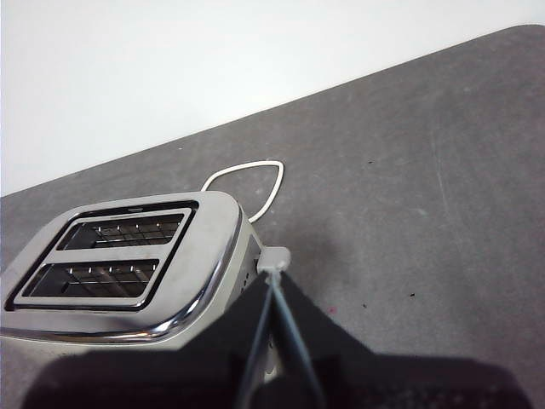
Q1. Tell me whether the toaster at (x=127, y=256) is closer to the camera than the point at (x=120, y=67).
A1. yep

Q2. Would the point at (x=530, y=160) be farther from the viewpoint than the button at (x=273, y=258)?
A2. yep

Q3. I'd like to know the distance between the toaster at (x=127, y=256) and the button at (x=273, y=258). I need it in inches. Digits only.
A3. 4.9

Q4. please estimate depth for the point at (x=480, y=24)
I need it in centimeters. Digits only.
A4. 72.5

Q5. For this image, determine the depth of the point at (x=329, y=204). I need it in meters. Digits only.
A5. 0.554

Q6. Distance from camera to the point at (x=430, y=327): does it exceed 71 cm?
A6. nope

